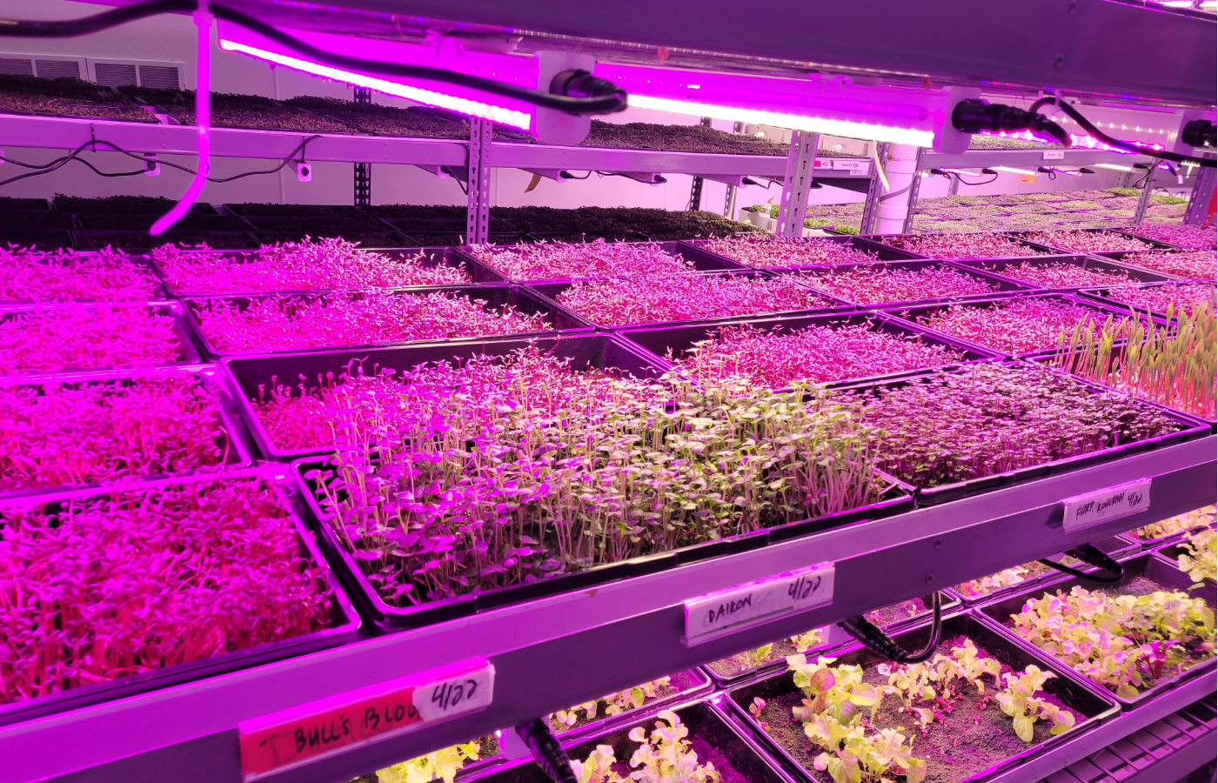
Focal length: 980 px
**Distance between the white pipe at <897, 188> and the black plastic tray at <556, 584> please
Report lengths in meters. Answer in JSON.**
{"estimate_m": 2.411}

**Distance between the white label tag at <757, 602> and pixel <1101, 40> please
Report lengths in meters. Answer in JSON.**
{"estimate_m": 0.571}

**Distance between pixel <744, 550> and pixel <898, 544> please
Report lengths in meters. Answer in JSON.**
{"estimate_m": 0.177}

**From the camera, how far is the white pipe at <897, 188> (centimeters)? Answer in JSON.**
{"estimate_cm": 292.6}

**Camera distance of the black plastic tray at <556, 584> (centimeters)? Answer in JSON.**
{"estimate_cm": 82.9}

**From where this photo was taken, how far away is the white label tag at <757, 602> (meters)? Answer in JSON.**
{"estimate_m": 0.884}

